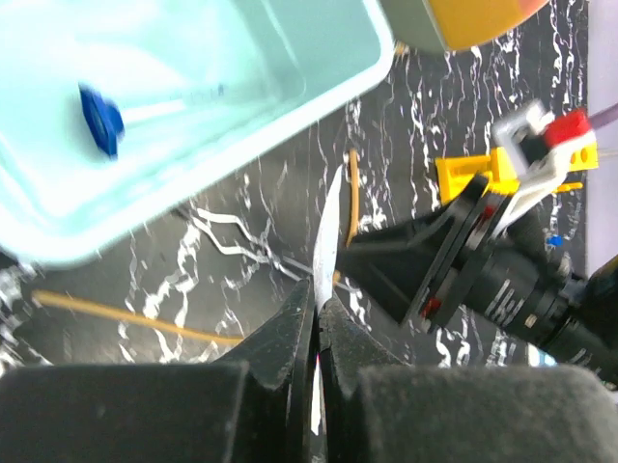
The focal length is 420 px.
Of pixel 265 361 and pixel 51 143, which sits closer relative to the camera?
pixel 265 361

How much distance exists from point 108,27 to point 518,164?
0.333m

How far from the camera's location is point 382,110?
1.650ft

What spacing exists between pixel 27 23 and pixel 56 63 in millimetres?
31

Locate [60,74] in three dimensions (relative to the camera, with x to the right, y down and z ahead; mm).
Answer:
(-193, -122, 328)

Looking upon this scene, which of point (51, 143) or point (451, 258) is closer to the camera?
point (451, 258)

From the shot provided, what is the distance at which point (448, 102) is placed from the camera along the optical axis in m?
0.561

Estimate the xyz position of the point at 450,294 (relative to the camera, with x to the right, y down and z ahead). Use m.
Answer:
(0.090, 0.040, 0.263)

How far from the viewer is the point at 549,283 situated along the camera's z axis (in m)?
0.250

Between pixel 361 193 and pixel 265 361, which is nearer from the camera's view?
pixel 265 361

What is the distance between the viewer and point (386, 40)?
31.7cm

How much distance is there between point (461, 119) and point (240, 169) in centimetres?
33.5

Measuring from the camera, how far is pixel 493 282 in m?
0.257

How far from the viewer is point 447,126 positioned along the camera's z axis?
0.559 meters

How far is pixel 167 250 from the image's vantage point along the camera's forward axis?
37.7cm

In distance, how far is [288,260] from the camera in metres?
0.437

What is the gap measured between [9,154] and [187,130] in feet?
0.444

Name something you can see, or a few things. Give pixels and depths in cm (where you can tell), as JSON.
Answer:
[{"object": "blue-capped tube", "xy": [100, 118], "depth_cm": 30.7}, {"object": "packet", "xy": [329, 227]}]
